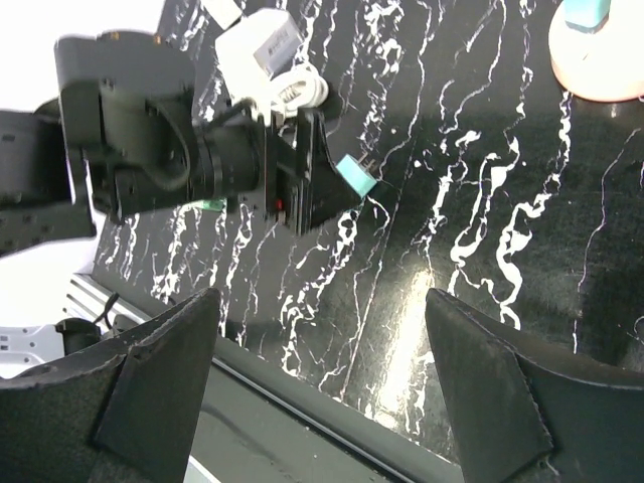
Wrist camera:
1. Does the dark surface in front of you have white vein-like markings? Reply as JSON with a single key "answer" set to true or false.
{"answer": true}
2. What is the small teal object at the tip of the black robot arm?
A small block
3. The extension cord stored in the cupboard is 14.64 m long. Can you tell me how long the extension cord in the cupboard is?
The extension cord in the cupboard is 14.64 m long.
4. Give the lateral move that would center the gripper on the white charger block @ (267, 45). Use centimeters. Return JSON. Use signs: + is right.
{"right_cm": -3.8}
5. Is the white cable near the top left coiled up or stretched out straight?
Coiled up
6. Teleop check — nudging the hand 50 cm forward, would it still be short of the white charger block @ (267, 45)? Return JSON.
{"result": false}
